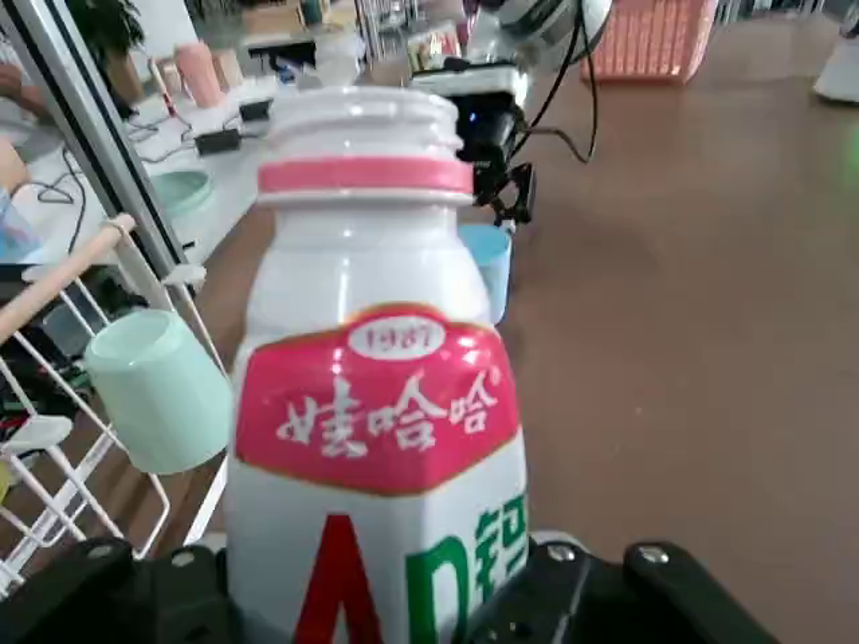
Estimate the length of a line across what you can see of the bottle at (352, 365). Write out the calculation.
Actual span ≈ 4.5 cm
Edge pixels: (234, 369), (508, 361)
Apparent span = √((508 - 234)² + (369 - 361)²) = 274 px
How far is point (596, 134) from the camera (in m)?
0.89
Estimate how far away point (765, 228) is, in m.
0.60
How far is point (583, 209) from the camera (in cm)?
68.8
